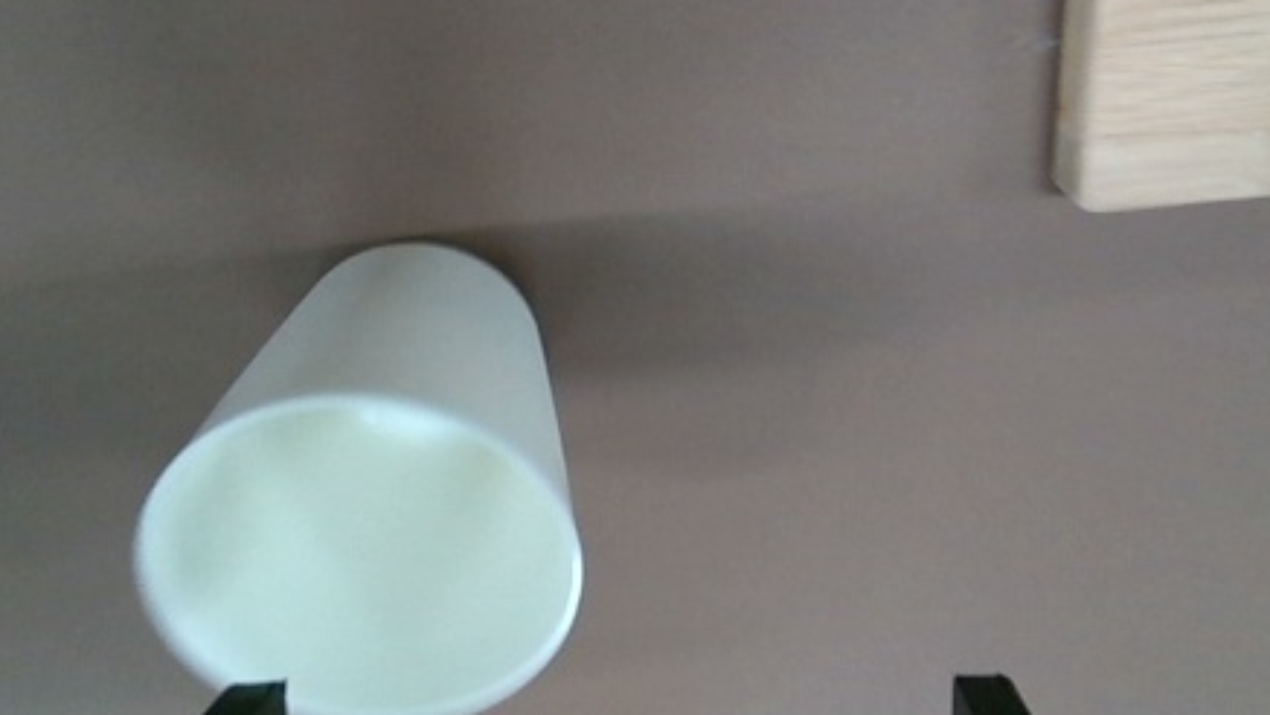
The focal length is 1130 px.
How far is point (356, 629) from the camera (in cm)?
23.3
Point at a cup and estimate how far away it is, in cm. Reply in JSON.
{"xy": [361, 536], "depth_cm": 24.8}
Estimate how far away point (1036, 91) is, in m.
0.25
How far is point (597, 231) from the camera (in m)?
0.26
